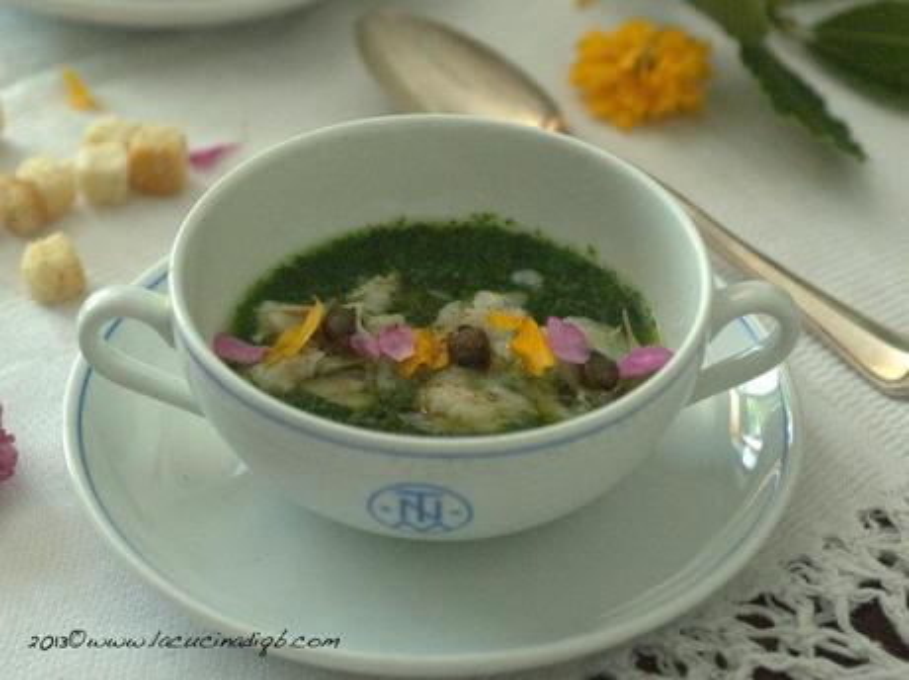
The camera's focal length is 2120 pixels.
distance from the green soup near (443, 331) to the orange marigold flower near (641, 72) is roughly fifteen centimetres
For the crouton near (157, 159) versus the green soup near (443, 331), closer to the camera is the green soup.
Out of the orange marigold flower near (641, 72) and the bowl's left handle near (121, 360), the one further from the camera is the orange marigold flower.
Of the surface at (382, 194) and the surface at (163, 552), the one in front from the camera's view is the surface at (163, 552).
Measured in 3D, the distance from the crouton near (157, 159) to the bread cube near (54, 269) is five centimetres.
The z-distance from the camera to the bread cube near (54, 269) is forty-eight centimetres.
